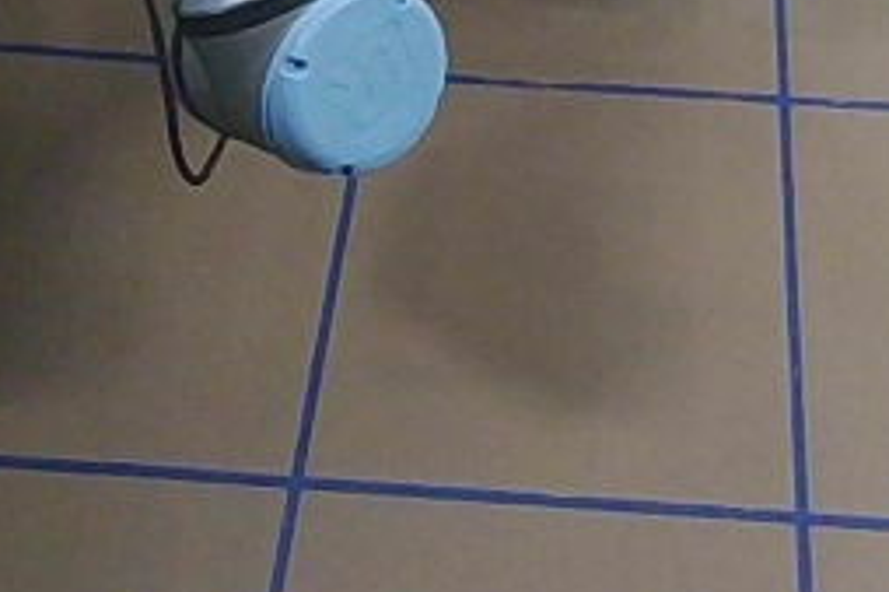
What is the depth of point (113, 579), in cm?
97.8
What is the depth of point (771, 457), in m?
1.035
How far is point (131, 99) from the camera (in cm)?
123.4
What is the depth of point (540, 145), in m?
1.205
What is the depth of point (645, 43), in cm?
128.1
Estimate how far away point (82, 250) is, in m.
1.147
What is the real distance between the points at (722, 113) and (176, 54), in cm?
58.6
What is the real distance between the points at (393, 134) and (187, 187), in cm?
49.5
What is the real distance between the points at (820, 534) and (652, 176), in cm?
34.7
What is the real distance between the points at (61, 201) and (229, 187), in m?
0.152
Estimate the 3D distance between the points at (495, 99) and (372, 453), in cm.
35.9
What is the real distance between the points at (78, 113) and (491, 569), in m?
0.584
